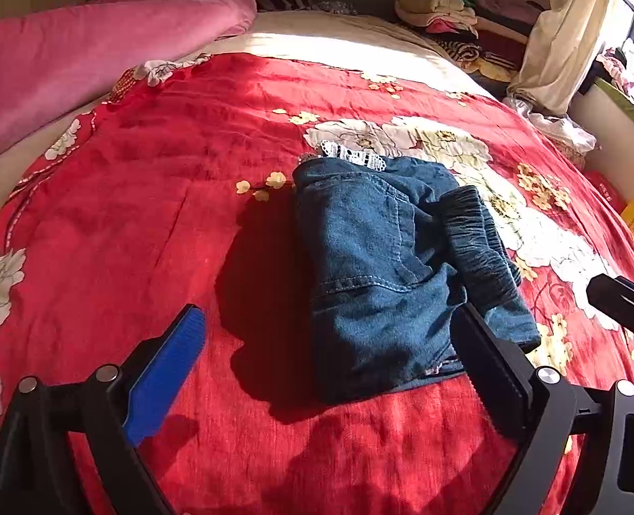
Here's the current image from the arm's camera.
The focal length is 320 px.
Query: What's the extra depth of the red floral bedspread located at <130, 214> beyond the spot at pixel <362, 342>?
Result: roughly 9.2 centimetres
Query: how about the spot at pixel <517, 208>, is it farther than 72 centimetres from the camera
Result: no
Query: The spot at pixel <311, 35> — depth?
Result: roughly 83.4 centimetres
